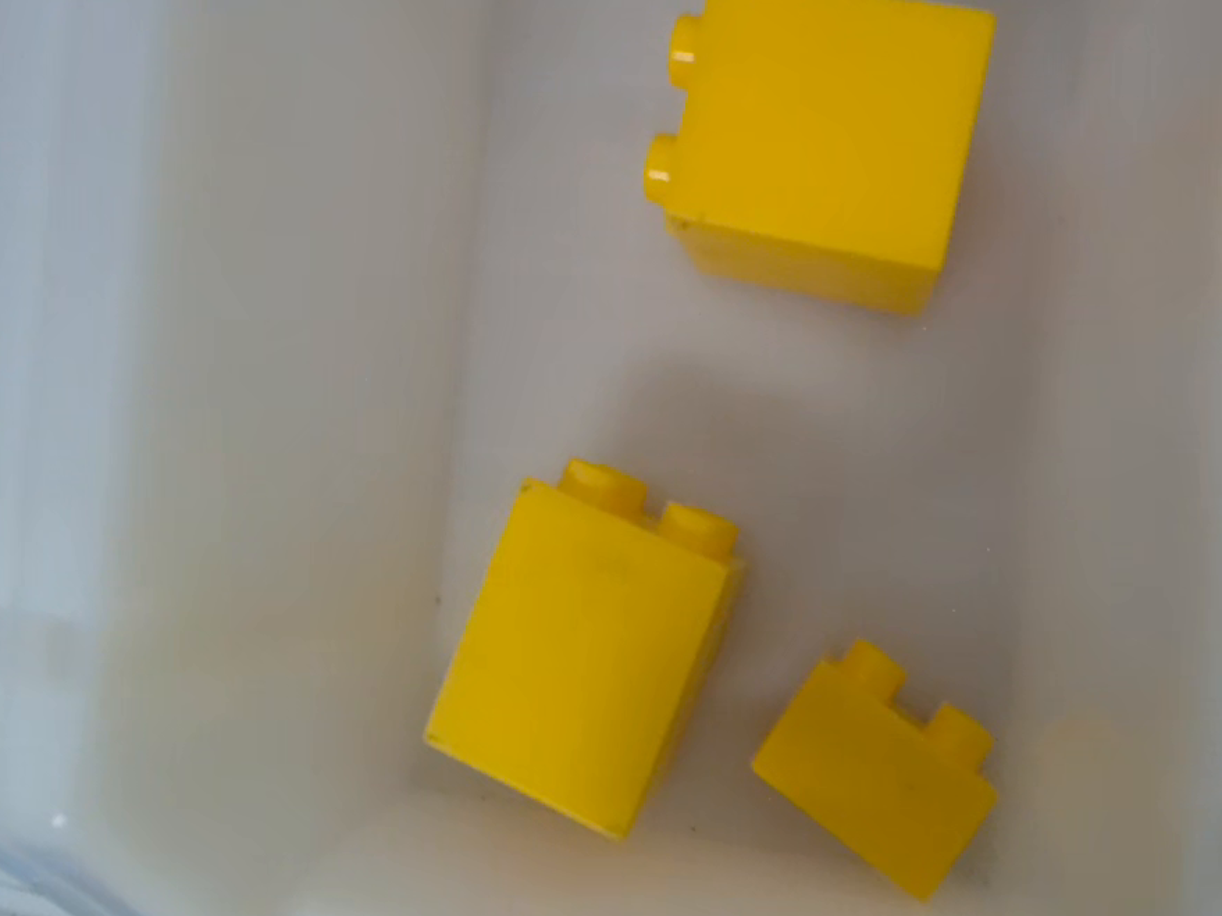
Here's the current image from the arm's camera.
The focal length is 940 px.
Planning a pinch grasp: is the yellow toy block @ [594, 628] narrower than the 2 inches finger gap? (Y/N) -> Y
